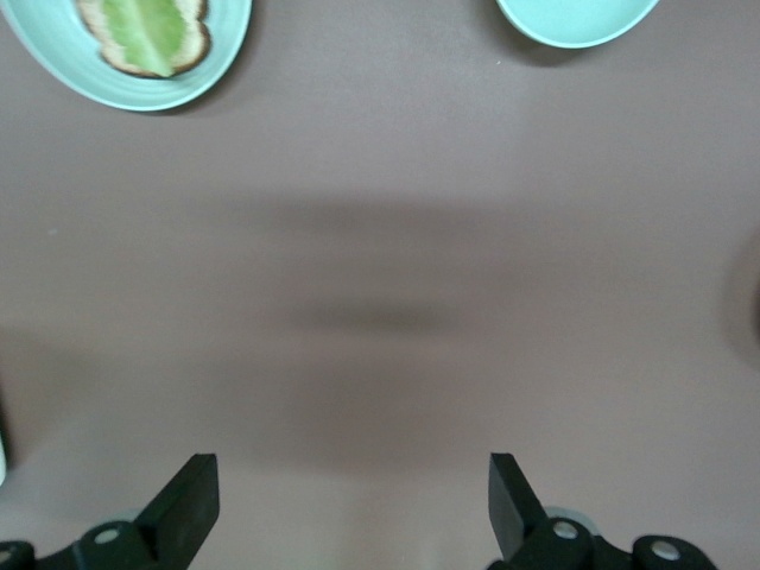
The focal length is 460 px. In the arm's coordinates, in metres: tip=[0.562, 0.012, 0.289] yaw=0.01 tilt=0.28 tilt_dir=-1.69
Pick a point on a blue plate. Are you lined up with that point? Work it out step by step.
Blue plate: pixel (49, 26)
Spot straight below the gripper: (382, 244)
Error right in the picture ~ -0.268 m
Error up in the picture ~ 0.190 m
Picture right, in the arm's axes = (cos(yaw), sin(yaw)) = (cos(0.01), sin(0.01)) = (1.000, 0.010)
Picture up, in the arm's axes = (-sin(yaw), cos(yaw)) = (-0.010, 1.000)
Move = error right * picture right + error up * picture up = -0.268 * (1.000, 0.010) + 0.190 * (-0.010, 1.000) = (-0.270, 0.187) m
Target = tip + move = (0.562, 0.012) + (-0.270, 0.187) = (0.292, 0.199) m
Length of the move = sqrt((-0.270)**2 + 0.187**2) = 0.328 m
Lined up (within 0.02 m)? 0.328 >= 0.02, so no
